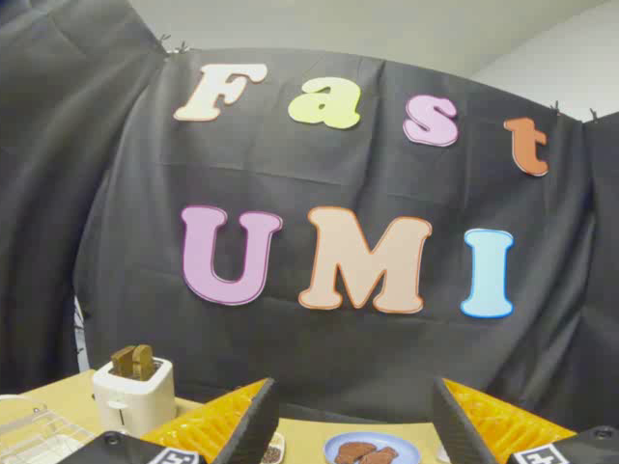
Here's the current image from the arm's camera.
Between the blue plate at <371, 457> and the spot at <208, 349>, which is further from where the shot was taken?
The spot at <208, 349>.

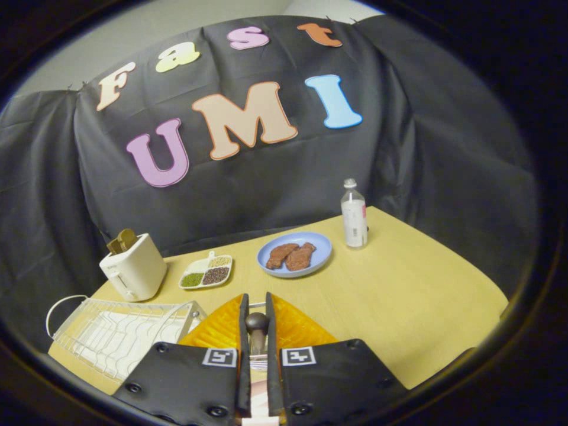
Between the table at <408, 296> and the spoon at <257, 324>, which is further from where the shot was taken?
The table.

